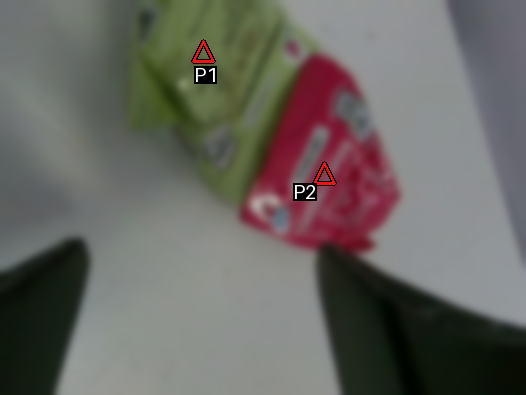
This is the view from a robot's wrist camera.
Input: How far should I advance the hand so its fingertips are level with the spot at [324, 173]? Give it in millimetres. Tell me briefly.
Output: The spot at [324, 173]: 55 millimetres.
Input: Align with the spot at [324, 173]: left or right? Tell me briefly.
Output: Easy: right.
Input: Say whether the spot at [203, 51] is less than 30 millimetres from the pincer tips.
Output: No.
